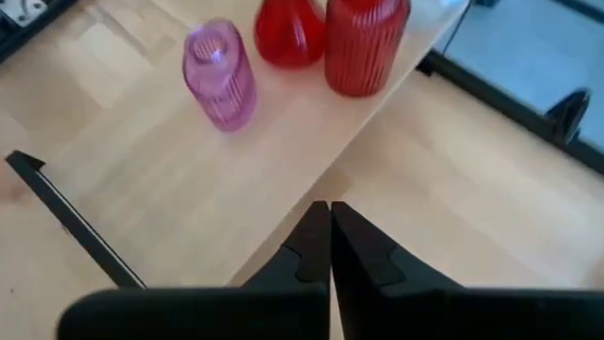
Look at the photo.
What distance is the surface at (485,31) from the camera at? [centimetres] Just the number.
144.0

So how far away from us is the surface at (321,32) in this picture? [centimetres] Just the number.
28.1

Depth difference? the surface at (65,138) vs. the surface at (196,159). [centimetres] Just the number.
17.4

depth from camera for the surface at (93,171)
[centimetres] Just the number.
30.0

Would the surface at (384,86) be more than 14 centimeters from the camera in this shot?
yep

